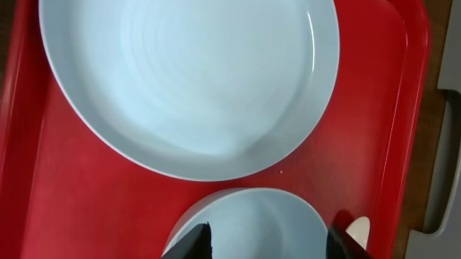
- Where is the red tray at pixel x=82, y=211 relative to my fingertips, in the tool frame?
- left by 11.4 cm, down by 4.6 cm, forward by 6.7 cm
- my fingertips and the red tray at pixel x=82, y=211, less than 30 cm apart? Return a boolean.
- true
